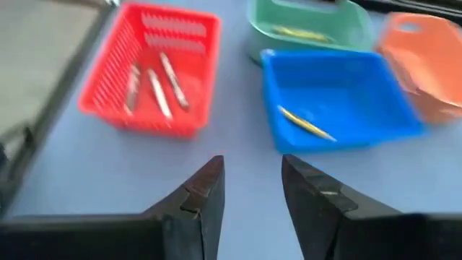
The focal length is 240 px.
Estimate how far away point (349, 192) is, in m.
0.069
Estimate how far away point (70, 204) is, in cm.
21.8
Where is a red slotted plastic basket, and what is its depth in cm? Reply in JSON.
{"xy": [154, 29], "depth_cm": 29.7}
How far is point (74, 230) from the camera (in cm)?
3.5
